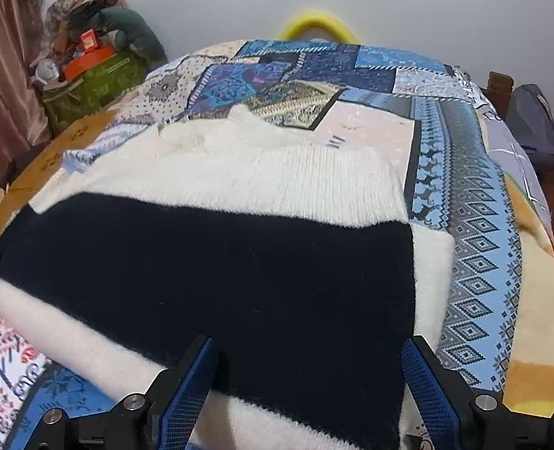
I need to know which of the point at column 418, row 135 and the point at column 489, row 104 is farther from the camera.
Answer:
the point at column 489, row 104
What's the range from the camera to the point at column 174, row 386? In centimetres, please.
Answer:
approx. 7.4 cm
Estimate the camera's range to the point at column 347, row 61. In centimetres, please.
Answer:
approx. 55.8 cm
The point at column 165, row 434 or the point at column 179, row 183, farther from camera?
Answer:
the point at column 179, row 183
How far is the point at column 364, row 245 from me, looking through this camera? In centimetres, please.
Answer:
approx. 14.1 cm
Estimate the real-world distance between the point at column 347, row 61 and the point at column 418, row 135. In centimetres, please.
Answer:
approx. 39.7 cm
Measure the straight-line distance from the point at column 489, row 104 to the point at column 174, row 386. In centimetres, please.
Answer:
approx. 83.0 cm
